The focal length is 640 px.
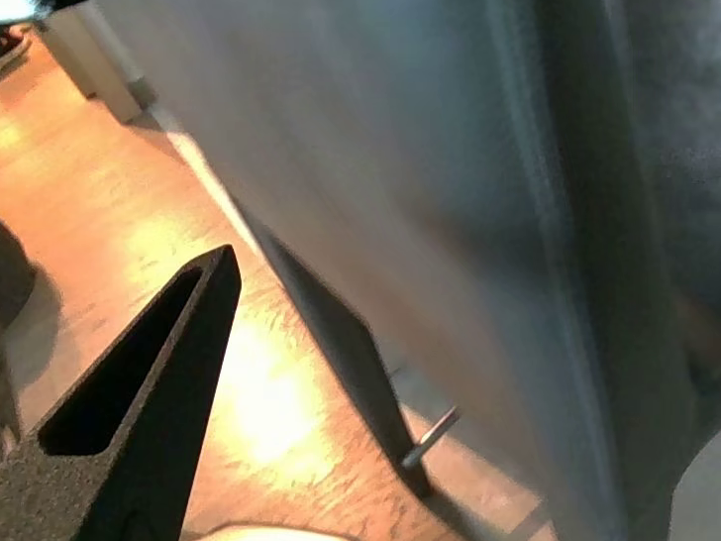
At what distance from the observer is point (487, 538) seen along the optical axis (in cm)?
74.1

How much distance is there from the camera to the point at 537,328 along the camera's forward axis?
14.9 cm

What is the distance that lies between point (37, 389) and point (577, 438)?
1279 millimetres

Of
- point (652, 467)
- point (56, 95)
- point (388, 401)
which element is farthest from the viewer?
point (56, 95)

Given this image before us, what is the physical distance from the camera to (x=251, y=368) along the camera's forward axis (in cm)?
106.6

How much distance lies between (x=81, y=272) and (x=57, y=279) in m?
0.060

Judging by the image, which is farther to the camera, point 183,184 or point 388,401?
point 183,184

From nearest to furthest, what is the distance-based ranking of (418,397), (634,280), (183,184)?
1. (634,280)
2. (418,397)
3. (183,184)

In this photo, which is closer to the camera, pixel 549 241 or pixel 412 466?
pixel 549 241

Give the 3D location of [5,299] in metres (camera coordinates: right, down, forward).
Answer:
(-0.749, 0.064, 1.454)

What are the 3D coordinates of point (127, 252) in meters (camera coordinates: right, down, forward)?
(-0.492, -0.038, 1.434)

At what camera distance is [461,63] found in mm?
106

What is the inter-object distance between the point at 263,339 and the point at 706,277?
3.042ft

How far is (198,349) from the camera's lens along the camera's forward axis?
10.6 cm

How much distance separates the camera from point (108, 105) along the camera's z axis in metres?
1.895

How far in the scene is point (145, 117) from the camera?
1856 mm

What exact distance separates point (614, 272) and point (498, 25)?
64mm

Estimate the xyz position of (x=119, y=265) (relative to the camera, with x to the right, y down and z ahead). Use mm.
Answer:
(-500, -10, 1410)

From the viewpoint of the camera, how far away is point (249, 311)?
116.4 centimetres

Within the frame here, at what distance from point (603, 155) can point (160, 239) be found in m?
1.372

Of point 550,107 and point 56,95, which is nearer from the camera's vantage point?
point 550,107

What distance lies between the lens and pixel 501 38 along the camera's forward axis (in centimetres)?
9.8

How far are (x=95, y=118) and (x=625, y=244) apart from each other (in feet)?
6.822
